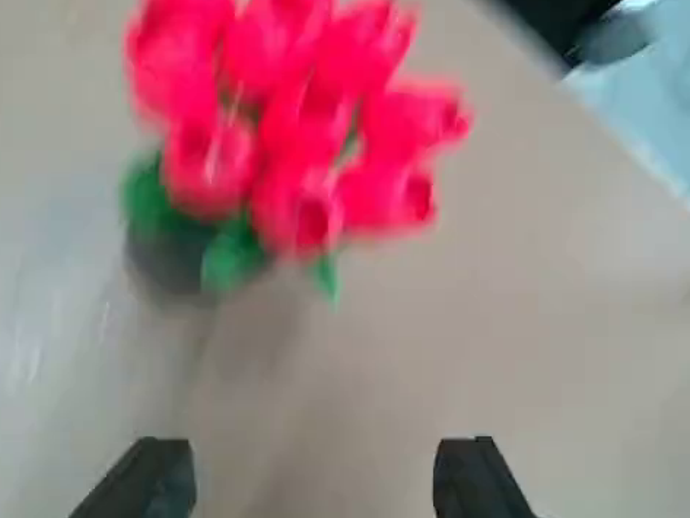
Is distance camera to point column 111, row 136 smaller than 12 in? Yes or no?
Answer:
No.
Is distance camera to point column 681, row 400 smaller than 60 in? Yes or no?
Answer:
Yes.
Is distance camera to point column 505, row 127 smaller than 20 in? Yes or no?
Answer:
No.
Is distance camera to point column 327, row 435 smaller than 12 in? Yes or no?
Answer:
No.
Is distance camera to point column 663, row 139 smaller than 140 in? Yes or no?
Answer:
Yes.
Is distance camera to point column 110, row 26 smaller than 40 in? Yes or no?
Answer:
Yes.
